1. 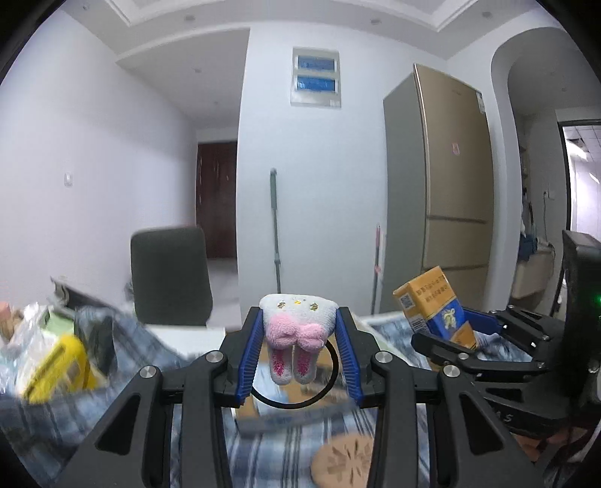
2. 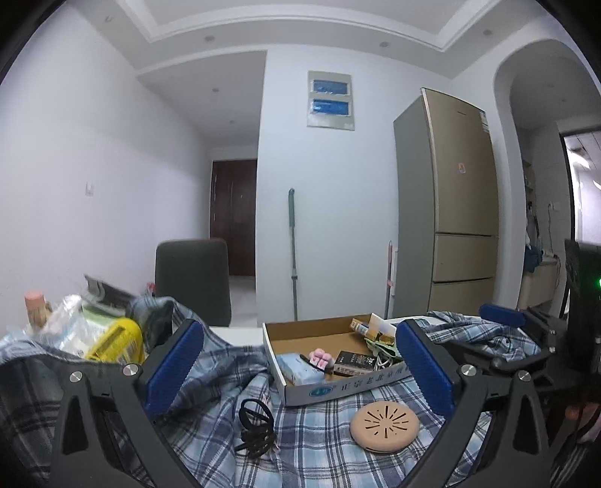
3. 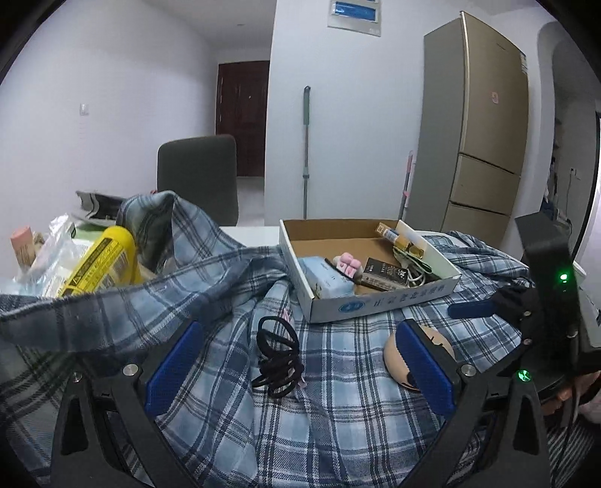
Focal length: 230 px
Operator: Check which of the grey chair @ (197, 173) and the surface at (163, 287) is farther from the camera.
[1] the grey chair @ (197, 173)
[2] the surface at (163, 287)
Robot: 1
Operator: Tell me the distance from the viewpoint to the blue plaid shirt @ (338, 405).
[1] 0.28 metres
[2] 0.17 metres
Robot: 2
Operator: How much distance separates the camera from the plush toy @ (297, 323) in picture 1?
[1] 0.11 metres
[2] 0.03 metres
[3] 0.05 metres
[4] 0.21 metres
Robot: 1
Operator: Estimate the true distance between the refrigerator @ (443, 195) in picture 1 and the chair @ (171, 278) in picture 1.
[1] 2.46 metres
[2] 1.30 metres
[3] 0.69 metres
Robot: 2
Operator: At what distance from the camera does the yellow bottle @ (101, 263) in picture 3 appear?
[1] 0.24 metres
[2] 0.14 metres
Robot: 2
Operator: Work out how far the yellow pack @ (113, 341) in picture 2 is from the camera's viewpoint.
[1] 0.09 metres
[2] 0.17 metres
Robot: 2
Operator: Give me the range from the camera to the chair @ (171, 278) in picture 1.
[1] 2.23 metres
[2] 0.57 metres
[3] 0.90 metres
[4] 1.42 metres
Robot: 3
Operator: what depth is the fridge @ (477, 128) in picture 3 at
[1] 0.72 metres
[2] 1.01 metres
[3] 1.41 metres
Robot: 1
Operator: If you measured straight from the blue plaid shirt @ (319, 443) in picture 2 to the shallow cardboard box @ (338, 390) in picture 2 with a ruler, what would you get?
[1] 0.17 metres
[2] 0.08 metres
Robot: 2
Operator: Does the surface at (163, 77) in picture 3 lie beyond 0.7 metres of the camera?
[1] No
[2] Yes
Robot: 2
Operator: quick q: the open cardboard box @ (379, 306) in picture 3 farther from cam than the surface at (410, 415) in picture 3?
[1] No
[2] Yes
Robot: 2
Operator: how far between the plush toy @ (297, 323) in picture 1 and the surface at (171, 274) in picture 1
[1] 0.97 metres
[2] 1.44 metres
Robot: 1
